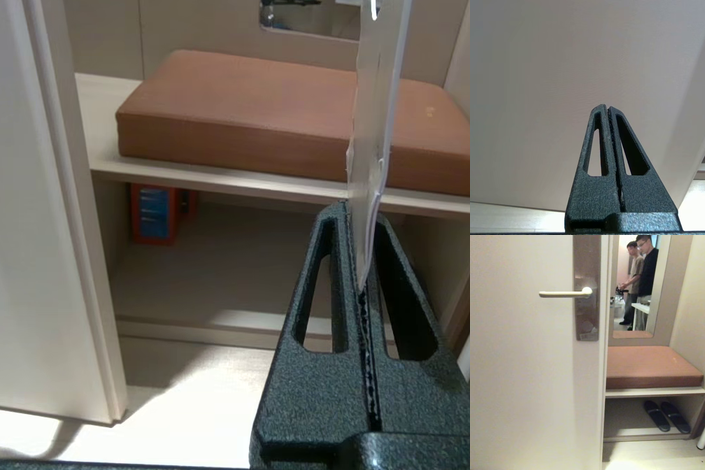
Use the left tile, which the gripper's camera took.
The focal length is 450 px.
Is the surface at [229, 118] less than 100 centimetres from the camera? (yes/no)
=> yes
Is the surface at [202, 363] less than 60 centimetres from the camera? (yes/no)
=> no
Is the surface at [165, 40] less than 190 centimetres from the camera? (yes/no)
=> yes
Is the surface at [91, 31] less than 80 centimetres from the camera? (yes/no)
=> no
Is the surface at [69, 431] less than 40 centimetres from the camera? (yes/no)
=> no
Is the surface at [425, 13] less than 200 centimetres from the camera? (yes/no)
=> yes
